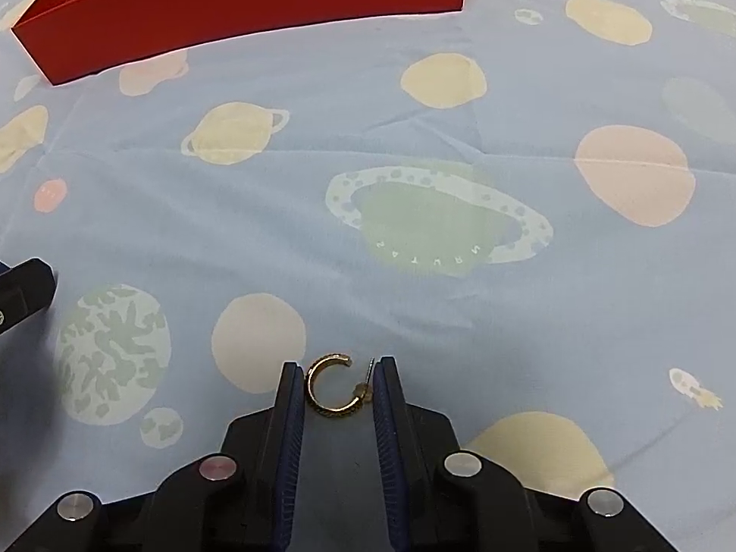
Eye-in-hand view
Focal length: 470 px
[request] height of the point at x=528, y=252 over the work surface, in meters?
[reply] about 0.000 metres
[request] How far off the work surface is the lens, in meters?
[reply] about 0.127 metres
